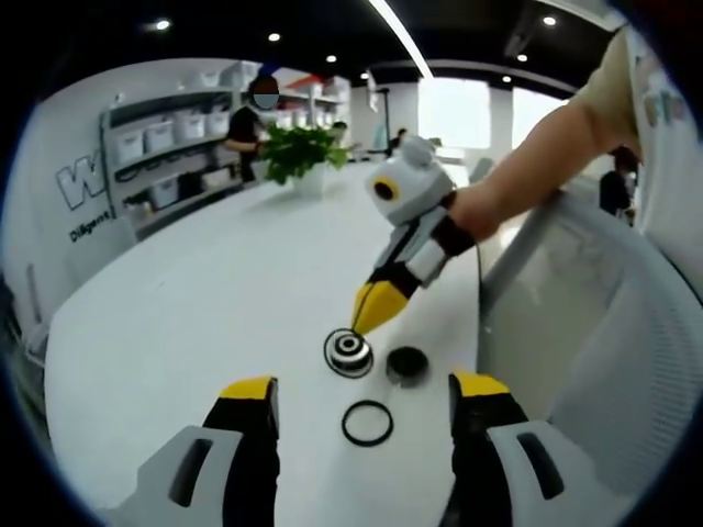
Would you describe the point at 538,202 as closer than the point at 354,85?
Yes

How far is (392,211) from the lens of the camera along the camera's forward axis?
23.0 cm

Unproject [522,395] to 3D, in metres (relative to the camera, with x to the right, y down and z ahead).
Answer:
(0.166, 0.128, 0.170)

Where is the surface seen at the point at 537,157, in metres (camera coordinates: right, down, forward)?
(0.211, -0.133, 0.192)

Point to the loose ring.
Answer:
[367, 423]

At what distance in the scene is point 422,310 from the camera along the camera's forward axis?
297 mm

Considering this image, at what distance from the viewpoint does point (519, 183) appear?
0.212 m

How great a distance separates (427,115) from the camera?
412.8 centimetres

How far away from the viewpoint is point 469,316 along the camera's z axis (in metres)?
0.278

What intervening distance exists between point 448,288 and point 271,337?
258 mm

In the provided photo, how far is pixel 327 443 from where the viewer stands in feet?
0.519

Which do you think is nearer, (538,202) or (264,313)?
(538,202)

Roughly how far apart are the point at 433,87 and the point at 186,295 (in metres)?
5.624

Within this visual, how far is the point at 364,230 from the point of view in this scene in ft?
1.752

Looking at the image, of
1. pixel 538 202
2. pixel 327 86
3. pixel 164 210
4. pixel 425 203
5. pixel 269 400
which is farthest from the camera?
pixel 327 86

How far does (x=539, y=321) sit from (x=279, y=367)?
0.296 m

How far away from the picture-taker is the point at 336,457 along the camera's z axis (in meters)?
0.147

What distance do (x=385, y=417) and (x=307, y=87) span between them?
13.126ft
